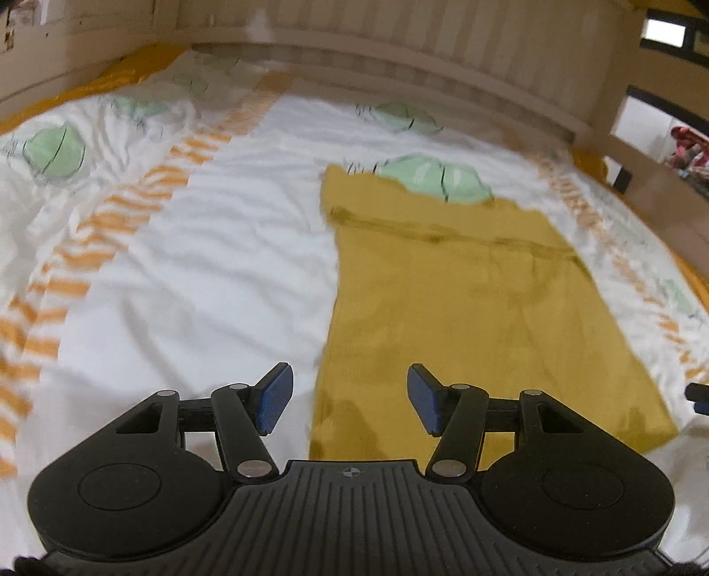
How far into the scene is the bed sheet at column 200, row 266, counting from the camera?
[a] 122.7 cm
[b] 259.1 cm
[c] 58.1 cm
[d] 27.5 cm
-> [d] 27.5 cm
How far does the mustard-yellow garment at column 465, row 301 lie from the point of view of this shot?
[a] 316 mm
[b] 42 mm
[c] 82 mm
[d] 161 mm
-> [a] 316 mm
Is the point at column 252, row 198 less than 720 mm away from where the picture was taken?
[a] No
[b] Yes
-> [b] Yes
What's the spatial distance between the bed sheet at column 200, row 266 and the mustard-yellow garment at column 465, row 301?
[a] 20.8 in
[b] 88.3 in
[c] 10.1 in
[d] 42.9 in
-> [c] 10.1 in
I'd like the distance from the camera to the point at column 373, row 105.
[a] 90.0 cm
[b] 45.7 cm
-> [a] 90.0 cm
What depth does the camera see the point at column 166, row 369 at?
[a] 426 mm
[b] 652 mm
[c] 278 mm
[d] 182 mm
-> [d] 182 mm
